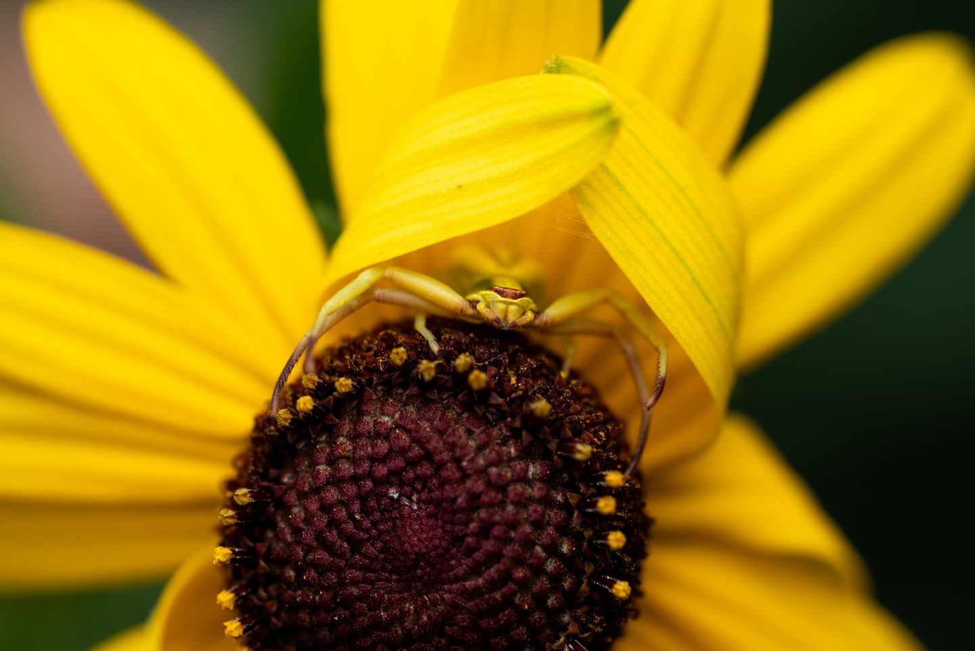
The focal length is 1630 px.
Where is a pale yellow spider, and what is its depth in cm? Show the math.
Location: (491, 309)
Endpoints: (336, 294), (663, 341)
Apparent size = sqrt((663 - 336)**2 + (341 - 294)**2) = 330 px
Physical size ~ 1.3 cm
Distance = focal length * physical size / apparent size = 1630 * 1.3 / 330 = 6.4 cm
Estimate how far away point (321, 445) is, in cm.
6.3
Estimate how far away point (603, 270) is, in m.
0.069
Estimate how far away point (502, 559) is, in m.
0.062
